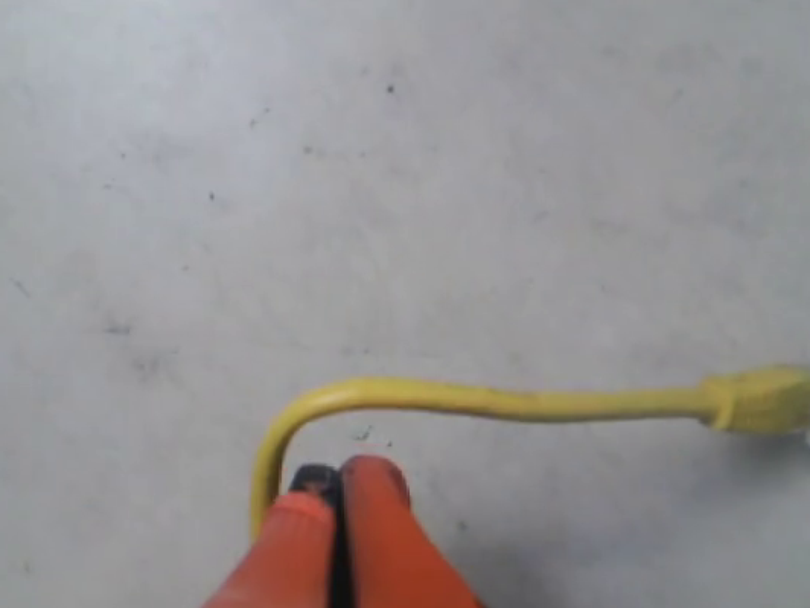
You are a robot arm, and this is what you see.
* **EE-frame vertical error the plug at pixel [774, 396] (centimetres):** up by 0.8
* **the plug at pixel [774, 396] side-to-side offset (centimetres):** right by 8.2
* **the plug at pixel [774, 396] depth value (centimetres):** 14.3
